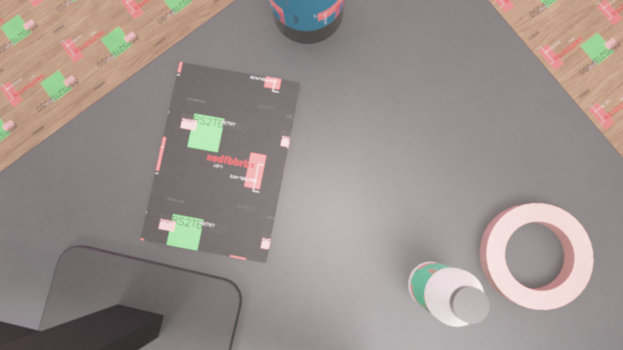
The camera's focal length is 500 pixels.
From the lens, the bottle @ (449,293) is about 43.2 cm away.
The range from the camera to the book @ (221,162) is 57.7 cm.
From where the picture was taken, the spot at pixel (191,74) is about 59.0 cm away.
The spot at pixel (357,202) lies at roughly 58.0 cm from the camera.
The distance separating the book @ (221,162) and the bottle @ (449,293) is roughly 29.3 cm.
